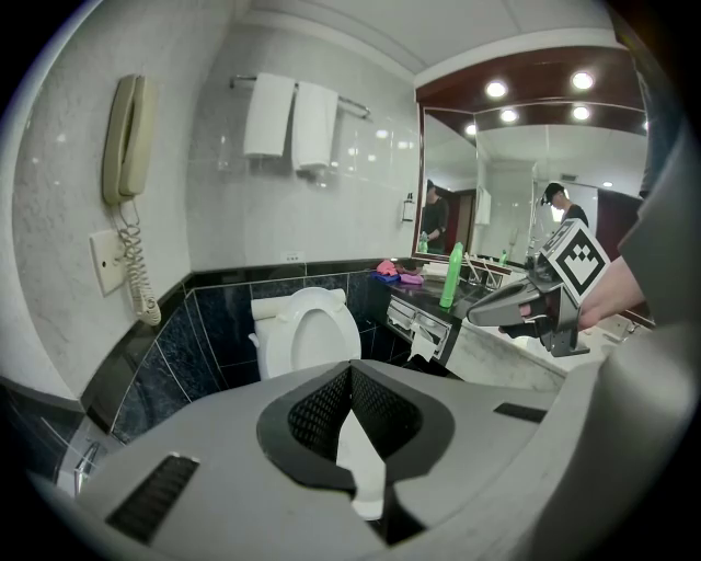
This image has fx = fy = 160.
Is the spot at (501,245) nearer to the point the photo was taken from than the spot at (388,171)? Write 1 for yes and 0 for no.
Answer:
0
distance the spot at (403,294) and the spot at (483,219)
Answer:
~185.2 centimetres.
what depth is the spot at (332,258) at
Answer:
~78.4 centimetres.
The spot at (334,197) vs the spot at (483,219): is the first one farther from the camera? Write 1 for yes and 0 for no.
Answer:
0
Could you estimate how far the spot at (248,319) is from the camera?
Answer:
~65.0 centimetres.
